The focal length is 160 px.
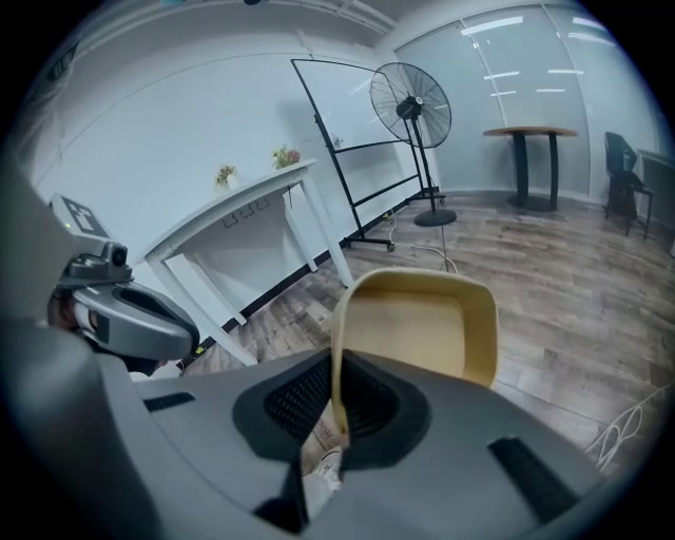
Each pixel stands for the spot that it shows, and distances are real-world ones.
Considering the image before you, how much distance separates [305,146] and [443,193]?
211.6 cm

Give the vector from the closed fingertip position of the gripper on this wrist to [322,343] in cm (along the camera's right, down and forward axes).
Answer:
(-8.4, 30.5, 65.4)

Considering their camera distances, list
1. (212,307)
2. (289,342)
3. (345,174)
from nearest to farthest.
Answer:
(289,342), (212,307), (345,174)

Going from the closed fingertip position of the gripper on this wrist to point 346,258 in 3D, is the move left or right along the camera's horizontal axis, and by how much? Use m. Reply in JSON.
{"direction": "right", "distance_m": 0.063}

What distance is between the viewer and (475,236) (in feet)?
3.13

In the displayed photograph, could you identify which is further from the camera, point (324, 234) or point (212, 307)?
point (212, 307)

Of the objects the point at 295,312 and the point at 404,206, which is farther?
the point at 404,206

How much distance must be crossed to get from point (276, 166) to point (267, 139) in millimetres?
639

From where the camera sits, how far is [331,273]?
130.3cm

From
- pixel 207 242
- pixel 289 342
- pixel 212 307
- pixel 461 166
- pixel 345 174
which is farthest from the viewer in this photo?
pixel 461 166

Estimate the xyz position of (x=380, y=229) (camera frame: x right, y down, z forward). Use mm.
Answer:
(444, -476, 1711)

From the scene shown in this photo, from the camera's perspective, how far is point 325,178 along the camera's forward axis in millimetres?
1363

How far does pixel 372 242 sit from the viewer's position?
1.31m

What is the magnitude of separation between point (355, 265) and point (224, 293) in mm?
1072

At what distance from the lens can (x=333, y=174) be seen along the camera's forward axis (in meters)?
1.40

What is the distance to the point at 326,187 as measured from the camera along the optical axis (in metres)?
1.39

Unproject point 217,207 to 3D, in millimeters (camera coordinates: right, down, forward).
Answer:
(-482, -256, 513)

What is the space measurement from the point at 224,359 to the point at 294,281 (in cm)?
84.7

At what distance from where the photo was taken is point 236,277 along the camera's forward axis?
1.12 metres

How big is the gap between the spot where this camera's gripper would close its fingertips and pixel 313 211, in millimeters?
800

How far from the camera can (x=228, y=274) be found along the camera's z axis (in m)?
1.08

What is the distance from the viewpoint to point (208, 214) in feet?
1.64

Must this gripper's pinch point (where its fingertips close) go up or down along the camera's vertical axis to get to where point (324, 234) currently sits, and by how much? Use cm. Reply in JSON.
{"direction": "up", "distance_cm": 26.1}

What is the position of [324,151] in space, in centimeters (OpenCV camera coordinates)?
(-14.9, -113.2, 128.2)

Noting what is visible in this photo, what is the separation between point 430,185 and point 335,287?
127.7 cm

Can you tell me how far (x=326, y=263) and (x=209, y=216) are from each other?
1086mm

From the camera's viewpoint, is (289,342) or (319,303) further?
(319,303)
